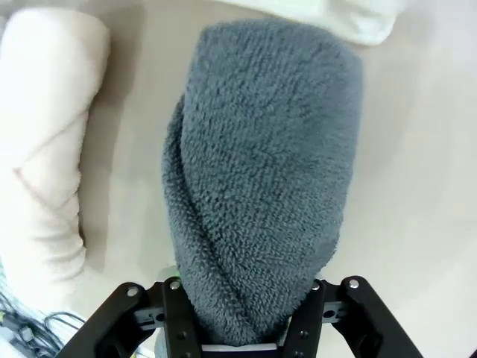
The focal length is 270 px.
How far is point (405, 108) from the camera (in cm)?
15.0
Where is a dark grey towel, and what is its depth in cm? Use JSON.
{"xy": [261, 172], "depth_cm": 9.3}
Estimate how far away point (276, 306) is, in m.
0.094
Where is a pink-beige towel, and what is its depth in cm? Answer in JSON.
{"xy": [48, 148], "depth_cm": 12.9}
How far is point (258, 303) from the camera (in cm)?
9.4
